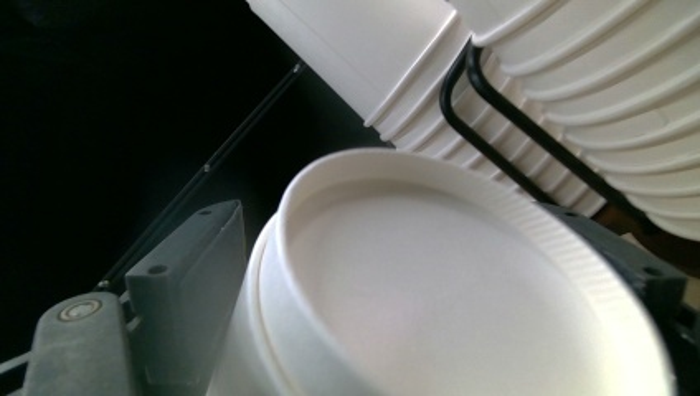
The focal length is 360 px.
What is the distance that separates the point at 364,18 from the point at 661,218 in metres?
0.161

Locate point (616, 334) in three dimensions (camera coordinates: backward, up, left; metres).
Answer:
(-0.064, -0.024, -0.048)

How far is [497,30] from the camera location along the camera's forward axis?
0.122 meters

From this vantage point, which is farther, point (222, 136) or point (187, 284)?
point (222, 136)

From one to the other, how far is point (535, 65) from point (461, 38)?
0.069 metres

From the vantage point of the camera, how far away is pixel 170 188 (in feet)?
4.311

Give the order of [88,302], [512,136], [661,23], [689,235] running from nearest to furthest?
[88,302] → [661,23] → [689,235] → [512,136]

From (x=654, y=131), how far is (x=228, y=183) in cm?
132.7

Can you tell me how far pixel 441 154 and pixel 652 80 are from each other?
0.333ft

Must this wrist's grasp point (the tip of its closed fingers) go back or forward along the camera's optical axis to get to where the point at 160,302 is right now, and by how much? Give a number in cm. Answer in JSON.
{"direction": "back", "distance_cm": 4.7}

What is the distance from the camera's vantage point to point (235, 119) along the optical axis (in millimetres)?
1363

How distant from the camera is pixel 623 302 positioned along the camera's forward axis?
0.065 metres

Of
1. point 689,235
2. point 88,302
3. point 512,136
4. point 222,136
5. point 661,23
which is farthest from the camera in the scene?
point 222,136

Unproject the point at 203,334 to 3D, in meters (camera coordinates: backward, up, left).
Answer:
(-0.075, -0.029, 0.031)

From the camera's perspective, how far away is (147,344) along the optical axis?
0.068m

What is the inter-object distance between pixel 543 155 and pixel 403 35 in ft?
0.319

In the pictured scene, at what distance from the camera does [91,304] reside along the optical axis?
65 mm

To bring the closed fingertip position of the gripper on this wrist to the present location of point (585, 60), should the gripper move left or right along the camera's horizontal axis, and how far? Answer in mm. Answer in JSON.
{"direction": "right", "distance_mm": 64}

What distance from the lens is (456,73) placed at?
0.575 ft

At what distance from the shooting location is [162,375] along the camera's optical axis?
0.069 metres

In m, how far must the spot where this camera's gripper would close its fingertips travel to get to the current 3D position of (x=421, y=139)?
0.098

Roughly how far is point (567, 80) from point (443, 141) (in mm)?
78

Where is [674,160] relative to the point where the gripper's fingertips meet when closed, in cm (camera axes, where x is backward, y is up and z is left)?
(-0.4, 2.1, -9.8)

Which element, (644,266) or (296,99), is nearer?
(644,266)

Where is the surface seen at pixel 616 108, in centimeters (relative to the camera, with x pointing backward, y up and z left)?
(-11.5, 2.9, -8.6)

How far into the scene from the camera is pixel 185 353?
7.0 cm

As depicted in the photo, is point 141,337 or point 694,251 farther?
point 694,251
